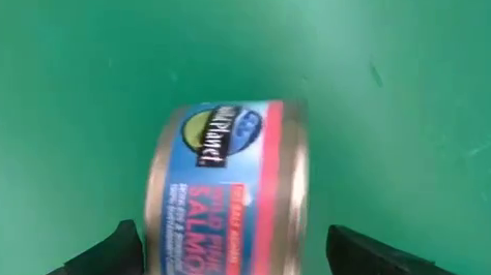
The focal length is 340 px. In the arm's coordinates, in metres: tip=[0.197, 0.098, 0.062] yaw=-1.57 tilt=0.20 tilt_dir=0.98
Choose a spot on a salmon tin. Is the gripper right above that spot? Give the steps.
Salmon tin: pixel (229, 215)
Spot straight below the gripper: (240, 237)
Gap right in the image ≈ -0.001 m
Gap up in the image ≈ 0.016 m
Image right, in the arm's axes = (cos(yaw), sin(yaw)) = (cos(-1.57), sin(-1.57)) = (0.001, -1.000)
Image up, in the arm's axes = (-sin(yaw), cos(yaw)) = (1.000, 0.001)
Move = gap right * image right + gap up * image up = -0.001 * (0.001, -1.000) + 0.016 * (1.000, 0.001) = (0.016, 0.001) m
Goal = tip + move = (0.197, 0.098) + (0.016, 0.001) = (0.213, 0.099) m
Length of the move = sqrt(0.016^2 + 0.001^2) = 0.016 m
Lined up (within 0.02 m)? 0.016 < 0.02, so yes
